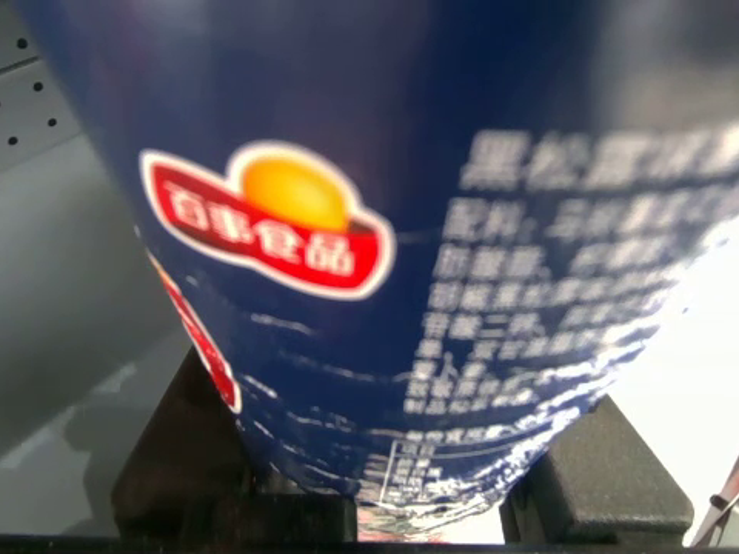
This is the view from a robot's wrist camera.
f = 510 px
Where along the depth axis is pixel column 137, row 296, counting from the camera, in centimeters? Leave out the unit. 24.2
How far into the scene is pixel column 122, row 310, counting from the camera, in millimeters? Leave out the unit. 236
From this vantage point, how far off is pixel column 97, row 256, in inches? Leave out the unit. 9.9
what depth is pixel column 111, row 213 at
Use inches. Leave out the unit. 10.6
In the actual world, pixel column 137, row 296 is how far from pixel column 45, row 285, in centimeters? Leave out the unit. 4.4
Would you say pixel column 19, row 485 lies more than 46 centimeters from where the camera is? No.
